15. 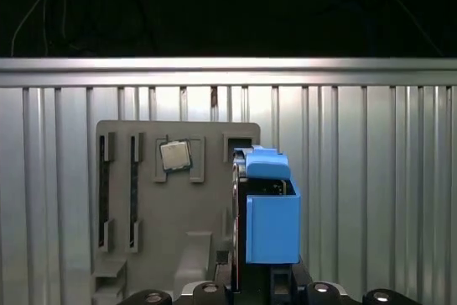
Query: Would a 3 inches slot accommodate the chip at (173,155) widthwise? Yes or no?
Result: yes
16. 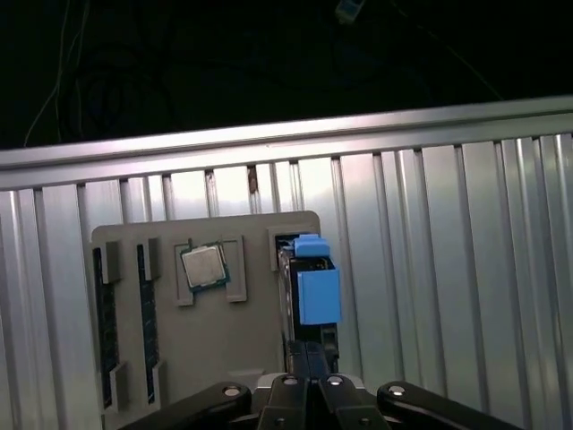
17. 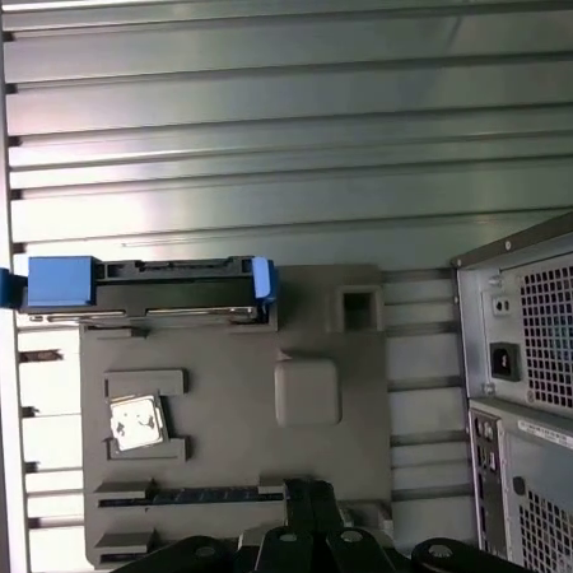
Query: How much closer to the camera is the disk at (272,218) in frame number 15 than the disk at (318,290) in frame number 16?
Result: 2.3 inches
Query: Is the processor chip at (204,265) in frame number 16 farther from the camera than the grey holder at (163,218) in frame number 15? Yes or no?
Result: no
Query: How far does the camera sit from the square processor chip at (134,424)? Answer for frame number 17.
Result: about 13.5 inches
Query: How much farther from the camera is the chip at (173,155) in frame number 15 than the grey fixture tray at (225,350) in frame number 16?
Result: 3.5 inches
